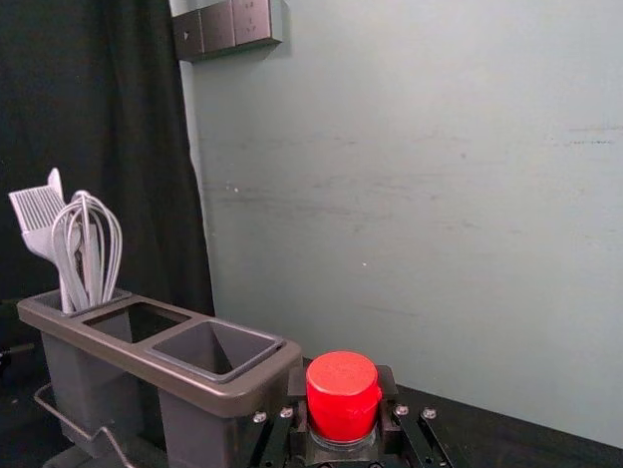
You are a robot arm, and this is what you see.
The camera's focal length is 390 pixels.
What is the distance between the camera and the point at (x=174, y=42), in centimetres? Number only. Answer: 85.0
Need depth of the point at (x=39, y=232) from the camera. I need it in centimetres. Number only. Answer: 28.4
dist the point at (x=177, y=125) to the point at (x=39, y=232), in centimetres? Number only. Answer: 65.2
